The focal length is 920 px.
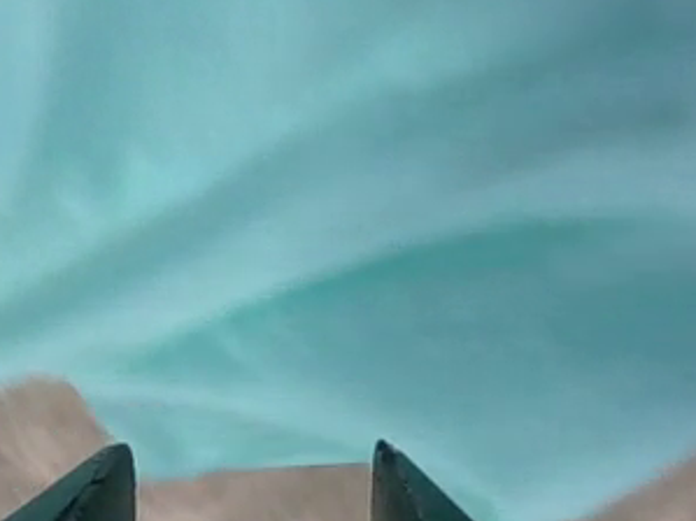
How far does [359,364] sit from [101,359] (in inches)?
2.75

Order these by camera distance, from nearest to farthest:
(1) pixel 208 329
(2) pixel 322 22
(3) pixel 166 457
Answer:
(2) pixel 322 22 → (1) pixel 208 329 → (3) pixel 166 457

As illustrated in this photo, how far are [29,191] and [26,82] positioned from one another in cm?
2.7

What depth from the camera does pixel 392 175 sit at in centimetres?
21.5

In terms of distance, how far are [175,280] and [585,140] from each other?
0.103 m

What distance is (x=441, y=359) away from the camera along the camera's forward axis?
23.9cm

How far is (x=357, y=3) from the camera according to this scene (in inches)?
7.76

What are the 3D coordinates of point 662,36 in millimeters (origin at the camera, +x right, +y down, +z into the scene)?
(64, -46, 198)

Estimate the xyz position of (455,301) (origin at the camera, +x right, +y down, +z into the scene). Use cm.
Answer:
(2.6, 1.1, 23.0)

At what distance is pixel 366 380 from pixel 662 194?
8.5 cm

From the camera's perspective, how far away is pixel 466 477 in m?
0.258

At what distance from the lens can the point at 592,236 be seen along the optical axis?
0.220 metres

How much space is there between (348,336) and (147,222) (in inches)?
2.29

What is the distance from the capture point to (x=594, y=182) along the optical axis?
21.4 cm

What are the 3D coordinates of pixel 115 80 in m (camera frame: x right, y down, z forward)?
(-0.052, -0.040, 0.206)

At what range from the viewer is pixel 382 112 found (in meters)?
0.208

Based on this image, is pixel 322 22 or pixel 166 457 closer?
pixel 322 22

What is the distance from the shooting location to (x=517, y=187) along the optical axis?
0.706ft

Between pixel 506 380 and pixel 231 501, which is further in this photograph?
pixel 231 501

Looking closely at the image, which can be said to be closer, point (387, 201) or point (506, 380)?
point (387, 201)

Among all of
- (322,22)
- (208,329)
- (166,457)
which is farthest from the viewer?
(166,457)

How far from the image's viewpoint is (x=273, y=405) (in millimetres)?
248

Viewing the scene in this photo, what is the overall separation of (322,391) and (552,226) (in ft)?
0.242
